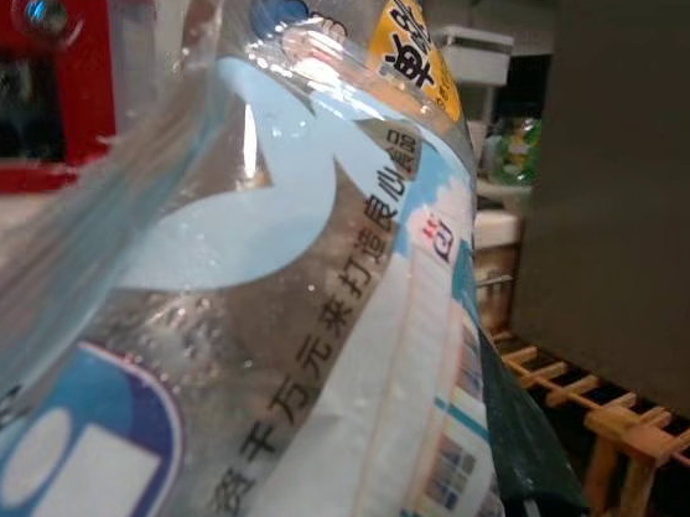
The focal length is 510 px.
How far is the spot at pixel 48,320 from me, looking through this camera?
0.049 meters
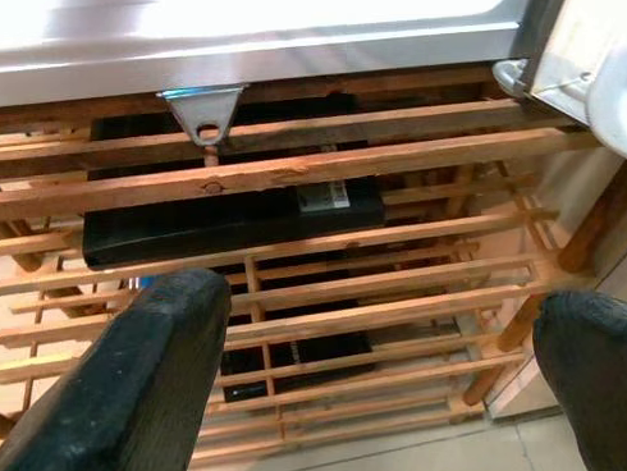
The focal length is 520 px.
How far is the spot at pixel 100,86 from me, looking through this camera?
0.284 meters
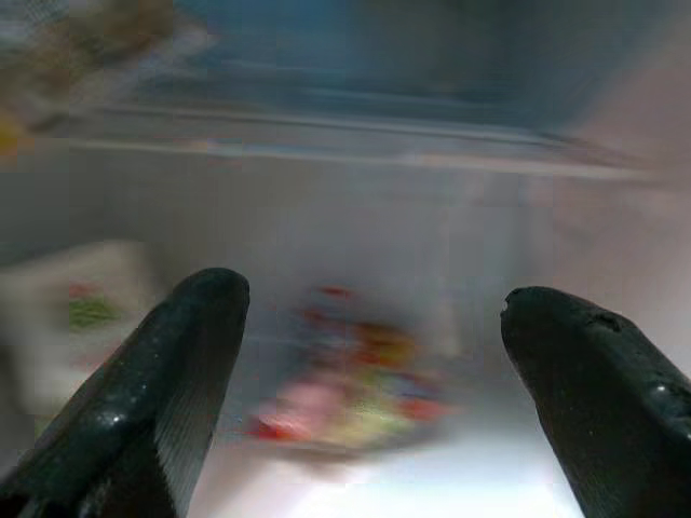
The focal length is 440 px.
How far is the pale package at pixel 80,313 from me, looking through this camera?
0.242 meters
